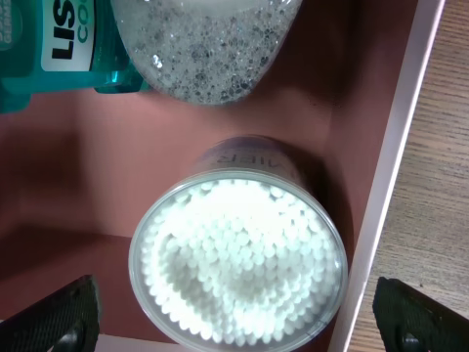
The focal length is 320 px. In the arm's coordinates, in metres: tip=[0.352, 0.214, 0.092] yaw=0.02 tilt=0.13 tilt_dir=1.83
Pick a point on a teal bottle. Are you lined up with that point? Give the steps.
Teal bottle: pixel (23, 48)
Where the gripper would land: (246, 253)
Offset right in the image ≈ -0.051 m
Offset up in the image ≈ 0.068 m
Image right, in the arm's axes = (cos(yaw), sin(yaw)) = (cos(0.02), sin(0.02)) = (1.000, 0.020)
Image up, in the arm's axes = (-sin(yaw), cos(yaw)) = (-0.020, 1.000)
Move = offset right × image right + offset up × image up = -0.051 × (1.000, 0.020) + 0.068 × (-0.020, 1.000) = (-0.052, 0.067) m
New position = tip + move = (0.352, 0.214) + (-0.052, 0.067) = (0.300, 0.281) m
Length of the move = √((-0.052)² + 0.067²) = 0.085 m
Lined up (within 0.02 m)? 0.085 ≥ 0.02, so no
